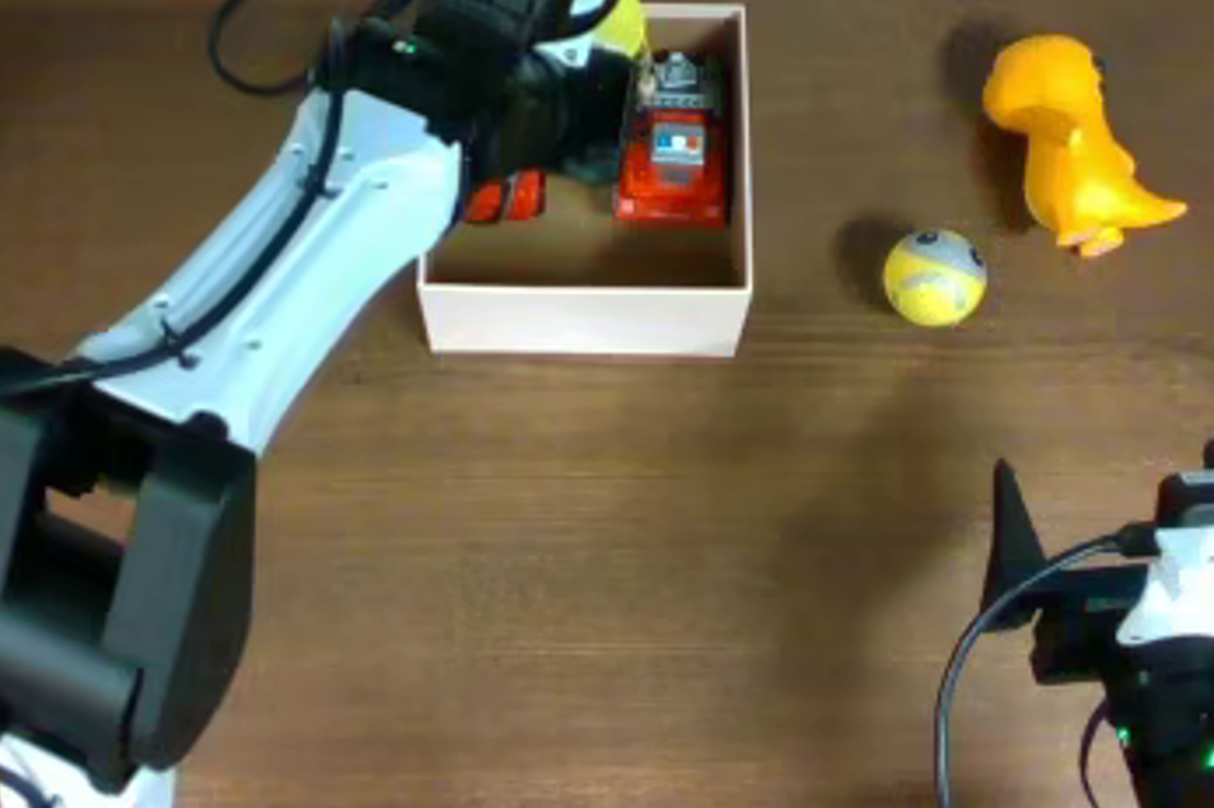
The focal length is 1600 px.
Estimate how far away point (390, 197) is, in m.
0.59
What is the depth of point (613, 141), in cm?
79.9
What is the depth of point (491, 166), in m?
0.65
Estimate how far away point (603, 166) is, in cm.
80.2
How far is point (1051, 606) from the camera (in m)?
0.71
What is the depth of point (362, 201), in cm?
57.8
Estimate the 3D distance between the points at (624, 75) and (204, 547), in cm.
39.3
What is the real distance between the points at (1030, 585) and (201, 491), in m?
0.40
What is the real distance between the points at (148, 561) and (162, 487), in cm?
2.5
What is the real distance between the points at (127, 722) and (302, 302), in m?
0.15
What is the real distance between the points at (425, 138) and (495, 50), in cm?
9.5
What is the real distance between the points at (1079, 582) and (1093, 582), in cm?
0.6
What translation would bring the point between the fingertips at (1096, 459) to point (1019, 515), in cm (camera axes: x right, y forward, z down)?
-4.9, -4.1, 2.2
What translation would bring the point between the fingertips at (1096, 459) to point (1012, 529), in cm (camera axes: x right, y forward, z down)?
-5.5, -4.9, 2.7
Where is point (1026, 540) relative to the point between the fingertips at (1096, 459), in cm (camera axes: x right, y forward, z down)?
-5.1, -5.5, 3.1
